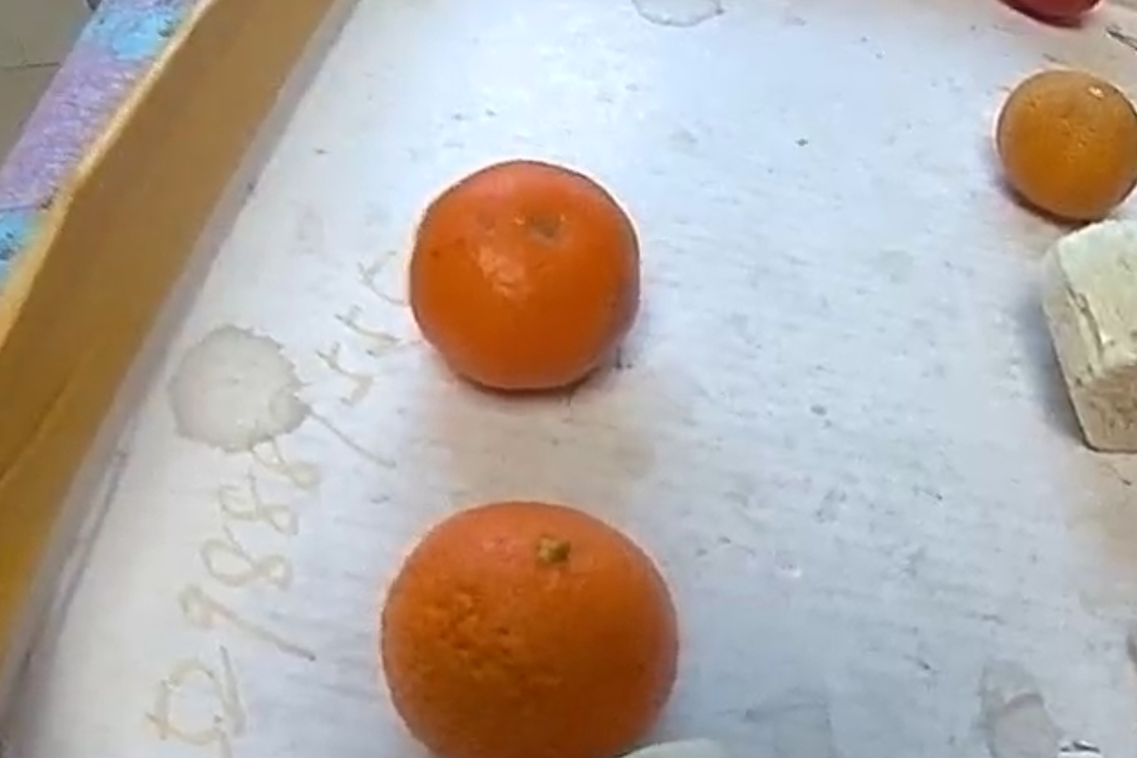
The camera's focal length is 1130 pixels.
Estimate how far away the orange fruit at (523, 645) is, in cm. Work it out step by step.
Actual size ~ 3.4 cm
Edge pixels: (381, 645), (677, 645)
Size in the image = 677 - 381 = 296 px
Depth = focal length * actual size / size in the image = 1130 * 3.4 / 296 = 13.0 cm
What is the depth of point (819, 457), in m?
0.174
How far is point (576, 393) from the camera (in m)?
0.177
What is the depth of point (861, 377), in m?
0.184
